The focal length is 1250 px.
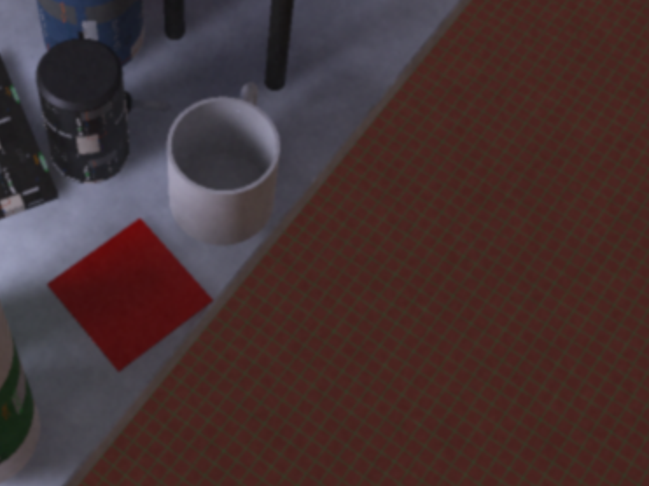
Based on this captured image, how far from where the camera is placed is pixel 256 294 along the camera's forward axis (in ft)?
5.65

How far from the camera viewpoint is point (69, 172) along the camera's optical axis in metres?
1.00

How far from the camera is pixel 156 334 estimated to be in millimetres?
963

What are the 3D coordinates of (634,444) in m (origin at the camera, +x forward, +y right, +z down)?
(1.679, 0.394, 0.257)

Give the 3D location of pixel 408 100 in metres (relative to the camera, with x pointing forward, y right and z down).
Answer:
(1.883, 0.125, -0.213)

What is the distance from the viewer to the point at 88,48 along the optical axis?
933mm

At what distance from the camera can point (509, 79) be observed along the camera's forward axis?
6.283 feet

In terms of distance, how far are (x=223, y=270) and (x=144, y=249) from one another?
65mm

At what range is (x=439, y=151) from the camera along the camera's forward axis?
6.065 ft

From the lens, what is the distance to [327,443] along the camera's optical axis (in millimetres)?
1641

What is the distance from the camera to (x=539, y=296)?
176.0cm

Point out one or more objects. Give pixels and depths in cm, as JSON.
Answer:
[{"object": "can", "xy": [84, 109], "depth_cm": 91.4}]
